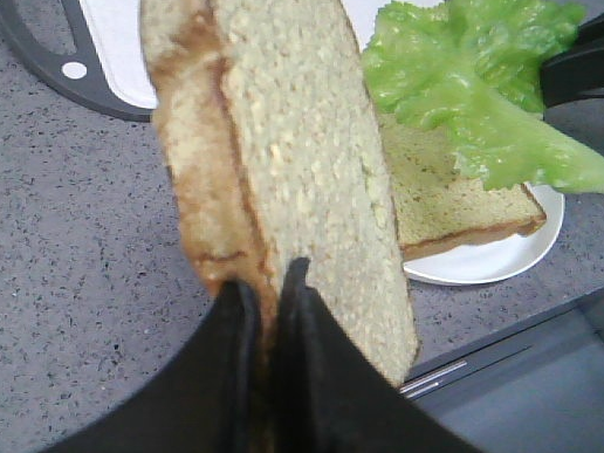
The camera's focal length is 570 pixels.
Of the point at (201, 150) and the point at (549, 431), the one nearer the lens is the point at (201, 150).
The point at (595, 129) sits 47 centimetres from the camera.
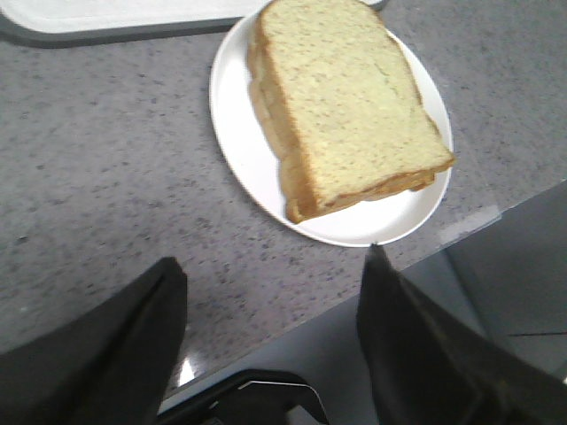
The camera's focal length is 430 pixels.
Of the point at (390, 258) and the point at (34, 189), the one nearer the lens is the point at (34, 189).
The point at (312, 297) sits 26 centimetres from the camera.
